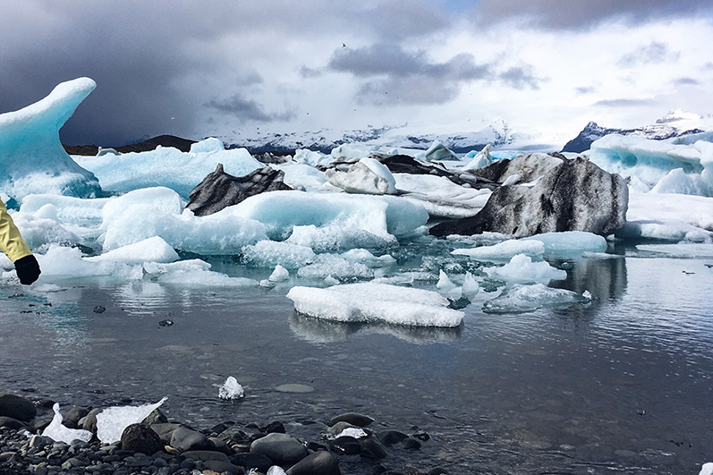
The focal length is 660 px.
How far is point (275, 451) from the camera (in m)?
2.42
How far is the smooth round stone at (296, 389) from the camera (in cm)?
323.6
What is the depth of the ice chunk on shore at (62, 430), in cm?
257.6
